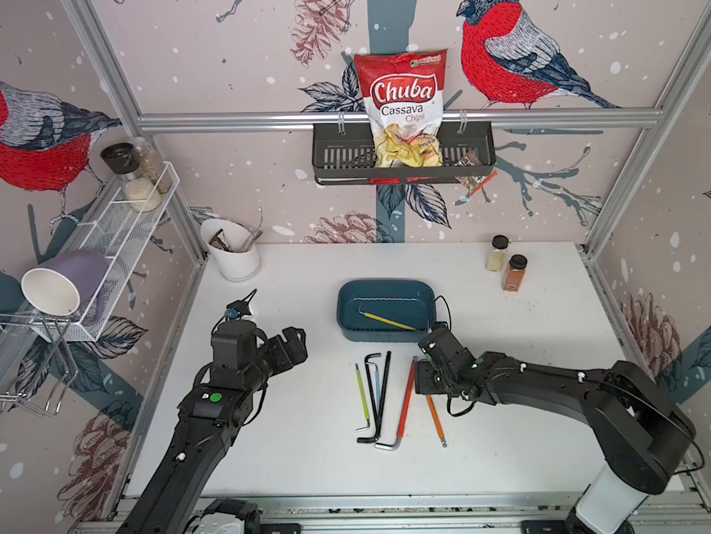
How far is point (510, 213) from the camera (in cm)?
121.6
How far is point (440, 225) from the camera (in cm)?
124.2
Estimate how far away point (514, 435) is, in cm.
86.9
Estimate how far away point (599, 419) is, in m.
0.471
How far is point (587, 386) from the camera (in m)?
0.515
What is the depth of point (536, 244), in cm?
125.2
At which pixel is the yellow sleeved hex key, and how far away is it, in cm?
(358, 305), 109.2 cm
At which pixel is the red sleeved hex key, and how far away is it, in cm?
(404, 410), 91.3 cm
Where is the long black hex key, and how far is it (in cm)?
(388, 355), 100.3 cm
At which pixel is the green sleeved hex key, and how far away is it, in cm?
(362, 391), 94.7 cm
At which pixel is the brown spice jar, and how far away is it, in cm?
(513, 282), 110.1 cm
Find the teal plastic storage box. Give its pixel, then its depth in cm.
(365, 309), 109.8 cm
